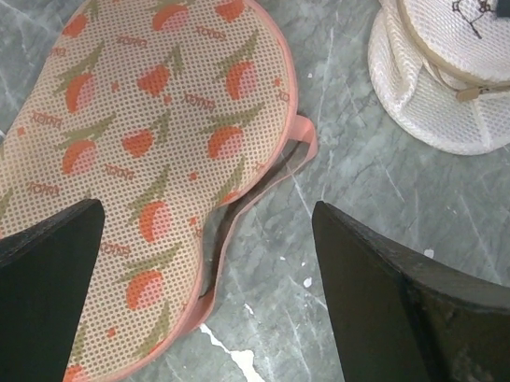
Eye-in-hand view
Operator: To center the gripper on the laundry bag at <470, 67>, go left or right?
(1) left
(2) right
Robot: (2) right
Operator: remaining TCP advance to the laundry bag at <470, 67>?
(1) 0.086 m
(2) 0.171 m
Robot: (2) 0.171 m
